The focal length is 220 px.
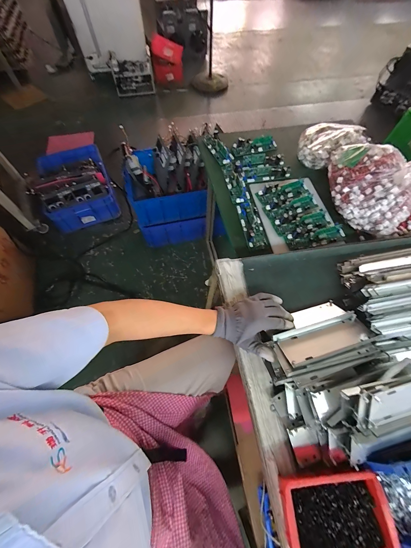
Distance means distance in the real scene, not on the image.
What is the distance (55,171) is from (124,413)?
1510mm

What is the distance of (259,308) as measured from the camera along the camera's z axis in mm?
439

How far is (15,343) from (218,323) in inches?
12.20

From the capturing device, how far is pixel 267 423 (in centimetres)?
40.1

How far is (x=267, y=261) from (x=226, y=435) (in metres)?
0.88

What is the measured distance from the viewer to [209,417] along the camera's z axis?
3.299ft

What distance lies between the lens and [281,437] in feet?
1.29

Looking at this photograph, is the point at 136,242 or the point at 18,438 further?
the point at 136,242

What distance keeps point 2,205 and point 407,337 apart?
1760mm

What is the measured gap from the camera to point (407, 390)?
1.193ft

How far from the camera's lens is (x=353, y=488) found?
33.7cm

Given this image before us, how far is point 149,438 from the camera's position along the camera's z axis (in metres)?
0.48

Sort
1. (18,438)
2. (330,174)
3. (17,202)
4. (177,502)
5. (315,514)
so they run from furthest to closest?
(17,202) > (330,174) > (177,502) > (315,514) > (18,438)

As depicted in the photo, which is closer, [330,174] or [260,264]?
[260,264]

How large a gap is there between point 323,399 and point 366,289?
219 millimetres

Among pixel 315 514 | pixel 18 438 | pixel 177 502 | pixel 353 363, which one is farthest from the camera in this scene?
pixel 177 502

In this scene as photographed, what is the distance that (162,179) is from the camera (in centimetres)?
131.9

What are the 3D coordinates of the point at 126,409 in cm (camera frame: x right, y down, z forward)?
(-17.1, 29.3, 48.0)

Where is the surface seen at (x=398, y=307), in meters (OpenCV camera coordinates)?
(0.376, 0.065, 0.435)

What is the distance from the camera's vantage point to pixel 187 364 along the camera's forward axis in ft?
1.80

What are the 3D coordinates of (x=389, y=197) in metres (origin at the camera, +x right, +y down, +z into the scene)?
(0.515, -0.214, 0.621)

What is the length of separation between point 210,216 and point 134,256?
550mm

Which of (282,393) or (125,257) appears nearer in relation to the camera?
(282,393)
